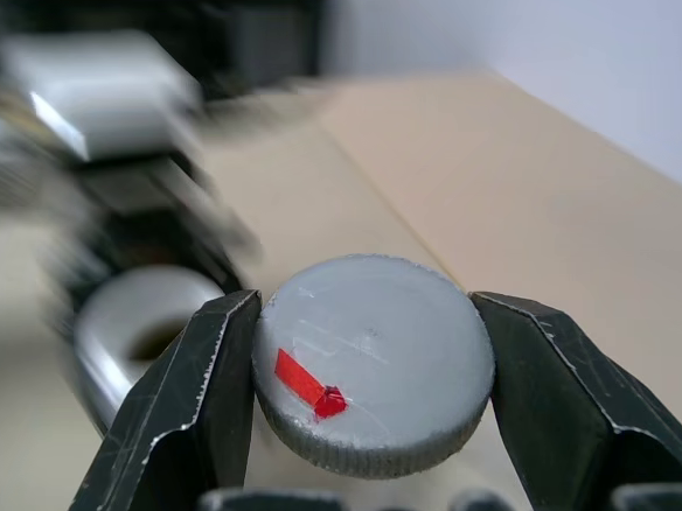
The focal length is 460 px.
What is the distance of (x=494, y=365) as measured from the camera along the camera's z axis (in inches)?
3.45

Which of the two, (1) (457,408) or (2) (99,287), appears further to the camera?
(2) (99,287)

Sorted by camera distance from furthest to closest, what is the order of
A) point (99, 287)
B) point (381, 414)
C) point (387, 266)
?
point (99, 287)
point (387, 266)
point (381, 414)

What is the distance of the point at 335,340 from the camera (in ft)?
0.288

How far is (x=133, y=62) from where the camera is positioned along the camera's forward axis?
0.397ft

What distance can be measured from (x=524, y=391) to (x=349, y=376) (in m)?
0.030

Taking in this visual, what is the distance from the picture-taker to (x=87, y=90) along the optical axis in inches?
4.66

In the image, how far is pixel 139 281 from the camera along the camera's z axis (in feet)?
0.484

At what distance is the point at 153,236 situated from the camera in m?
0.153

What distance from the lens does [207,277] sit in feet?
0.516

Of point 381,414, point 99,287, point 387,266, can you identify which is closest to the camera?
point 381,414

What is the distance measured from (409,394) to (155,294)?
0.321 ft

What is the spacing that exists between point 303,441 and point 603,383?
4.6cm

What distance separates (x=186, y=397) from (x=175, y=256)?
0.102 m

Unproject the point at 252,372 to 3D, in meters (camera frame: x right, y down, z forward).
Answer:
(-0.017, 0.022, 0.086)

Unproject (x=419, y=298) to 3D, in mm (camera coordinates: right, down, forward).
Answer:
(16, 9, 97)

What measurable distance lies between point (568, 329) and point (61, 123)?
129 millimetres

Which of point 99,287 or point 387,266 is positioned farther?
point 99,287

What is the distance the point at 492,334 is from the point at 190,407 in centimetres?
5.9

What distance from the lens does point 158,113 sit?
0.128 metres

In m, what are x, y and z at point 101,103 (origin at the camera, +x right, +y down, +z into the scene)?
(-0.064, -0.041, 0.121)

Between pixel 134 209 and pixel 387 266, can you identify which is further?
pixel 134 209

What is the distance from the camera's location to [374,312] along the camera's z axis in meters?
0.093
